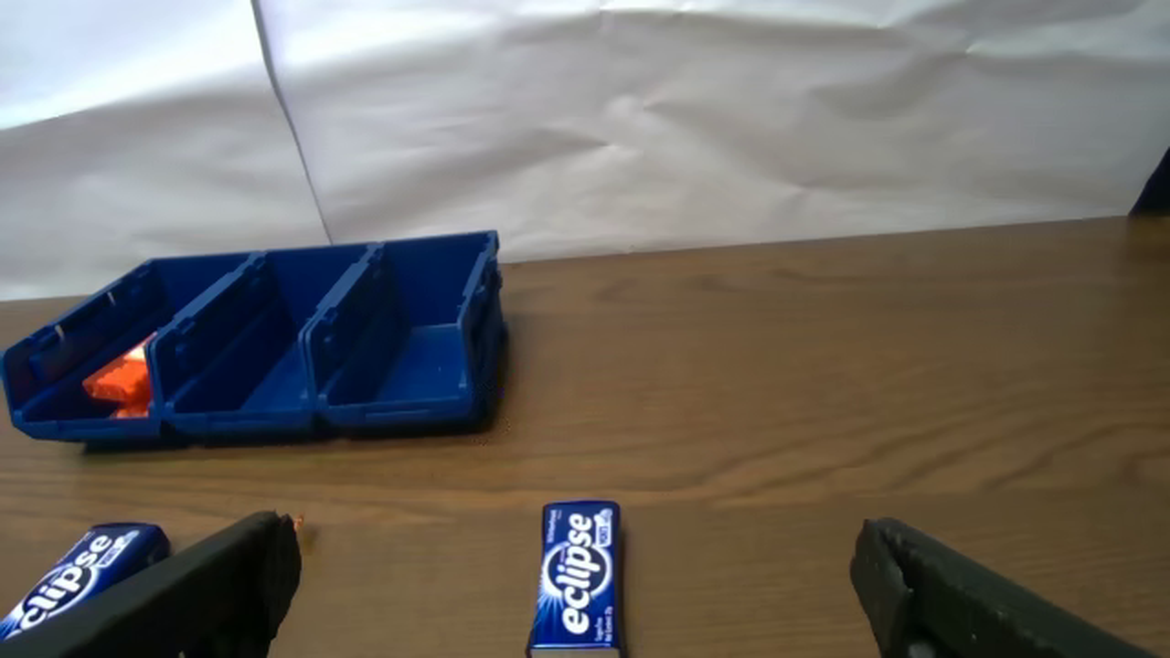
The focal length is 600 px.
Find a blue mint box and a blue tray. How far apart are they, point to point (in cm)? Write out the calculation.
Blue mint box: pixel (578, 602), depth ~ 25.3 cm
Blue tray: pixel (322, 339), depth ~ 37.8 cm
Gap in the image plane ~ 19.6 cm
Depth gap = 37.8 - 25.3 = 12.5 cm
Total distance = sqrt(gap in the image plane**2 + depth gap**2) = sqrt(19.6**2 + 12.5**2) = 23.2 cm
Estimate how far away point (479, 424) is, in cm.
40.1
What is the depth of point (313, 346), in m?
0.37
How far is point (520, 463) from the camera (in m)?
0.36
